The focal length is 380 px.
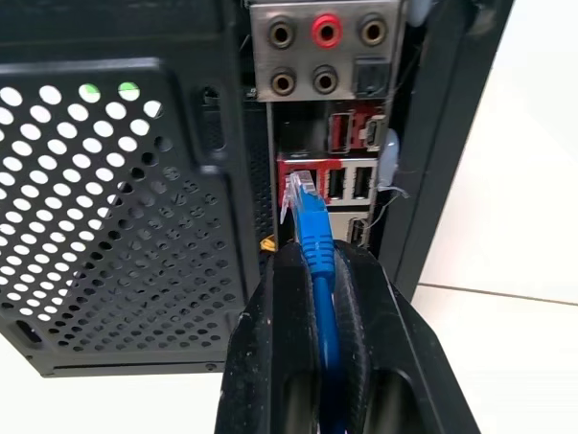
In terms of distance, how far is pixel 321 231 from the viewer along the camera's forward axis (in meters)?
0.09

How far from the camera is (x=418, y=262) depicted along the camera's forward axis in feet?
0.49

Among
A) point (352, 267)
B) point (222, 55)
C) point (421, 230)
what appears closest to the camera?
point (352, 267)

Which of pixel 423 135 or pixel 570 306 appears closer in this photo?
pixel 423 135

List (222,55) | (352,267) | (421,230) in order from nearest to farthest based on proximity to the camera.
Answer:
(352,267) → (222,55) → (421,230)

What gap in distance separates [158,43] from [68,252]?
0.09 m

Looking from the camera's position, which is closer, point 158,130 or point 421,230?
point 158,130

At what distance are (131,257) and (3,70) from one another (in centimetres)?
7.1

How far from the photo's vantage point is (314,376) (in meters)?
0.06

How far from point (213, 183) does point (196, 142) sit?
0.01m

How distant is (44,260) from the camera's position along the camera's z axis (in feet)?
0.45

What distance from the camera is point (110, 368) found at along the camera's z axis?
19.1 centimetres

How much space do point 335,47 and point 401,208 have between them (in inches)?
2.31

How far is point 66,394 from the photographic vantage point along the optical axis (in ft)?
0.65

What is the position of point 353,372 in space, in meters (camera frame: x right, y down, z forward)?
(0.011, 0.026, 0.063)

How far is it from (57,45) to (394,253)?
12.5 cm

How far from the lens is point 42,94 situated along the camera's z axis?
97 millimetres

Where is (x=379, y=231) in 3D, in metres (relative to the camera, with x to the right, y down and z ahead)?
(0.033, 0.005, 0.139)

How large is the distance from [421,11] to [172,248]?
0.11 metres

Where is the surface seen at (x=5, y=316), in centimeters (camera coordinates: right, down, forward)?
(-12.4, 4.3, 15.8)

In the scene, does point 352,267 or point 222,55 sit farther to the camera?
point 222,55

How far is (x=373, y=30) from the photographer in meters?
0.09

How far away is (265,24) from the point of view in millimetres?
91
